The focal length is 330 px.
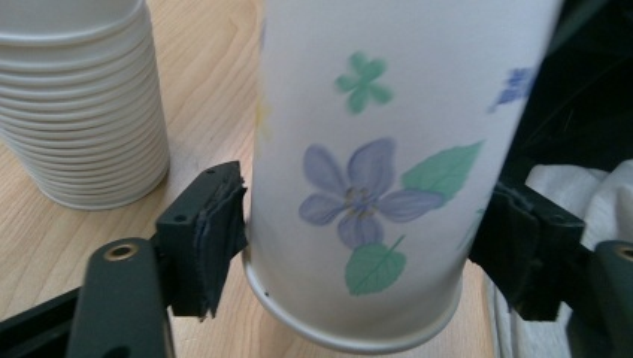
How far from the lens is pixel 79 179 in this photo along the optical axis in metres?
0.158

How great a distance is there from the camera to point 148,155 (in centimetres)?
17.5

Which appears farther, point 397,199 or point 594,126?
point 594,126

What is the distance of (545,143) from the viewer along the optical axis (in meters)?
0.274

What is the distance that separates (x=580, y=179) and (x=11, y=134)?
352 mm

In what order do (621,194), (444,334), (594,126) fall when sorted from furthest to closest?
(594,126) > (621,194) > (444,334)

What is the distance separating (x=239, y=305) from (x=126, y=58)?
0.414 feet

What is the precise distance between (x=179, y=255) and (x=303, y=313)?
2.9 cm

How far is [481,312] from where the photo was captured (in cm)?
20.3

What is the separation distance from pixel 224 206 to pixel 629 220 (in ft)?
0.890

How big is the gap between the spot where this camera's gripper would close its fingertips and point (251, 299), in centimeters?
9.3

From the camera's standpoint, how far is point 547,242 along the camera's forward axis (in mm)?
63

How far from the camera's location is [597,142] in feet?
0.829

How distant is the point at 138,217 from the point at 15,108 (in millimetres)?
80

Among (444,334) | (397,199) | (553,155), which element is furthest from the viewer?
(553,155)

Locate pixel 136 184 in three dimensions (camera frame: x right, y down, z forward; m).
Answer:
(-0.100, 0.003, 0.179)

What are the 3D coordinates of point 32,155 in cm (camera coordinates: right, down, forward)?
(-12.7, -1.1, 14.4)

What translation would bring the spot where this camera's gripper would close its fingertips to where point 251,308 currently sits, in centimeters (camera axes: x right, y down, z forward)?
(-4.4, 6.0, 5.7)

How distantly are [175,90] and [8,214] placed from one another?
0.423 feet

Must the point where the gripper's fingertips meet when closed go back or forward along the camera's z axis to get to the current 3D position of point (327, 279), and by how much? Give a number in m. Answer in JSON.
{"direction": "back", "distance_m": 0.049}

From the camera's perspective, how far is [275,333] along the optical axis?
16.6 centimetres

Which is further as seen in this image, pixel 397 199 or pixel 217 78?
pixel 217 78

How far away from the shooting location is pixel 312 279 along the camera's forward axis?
0.066 meters

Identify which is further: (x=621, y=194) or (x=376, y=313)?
(x=621, y=194)

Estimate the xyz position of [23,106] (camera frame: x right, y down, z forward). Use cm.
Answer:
(-10.9, -2.7, 12.0)

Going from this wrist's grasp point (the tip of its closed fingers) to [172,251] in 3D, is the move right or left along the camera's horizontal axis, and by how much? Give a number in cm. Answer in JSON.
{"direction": "left", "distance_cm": 3.8}

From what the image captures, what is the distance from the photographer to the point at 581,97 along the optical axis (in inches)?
9.72
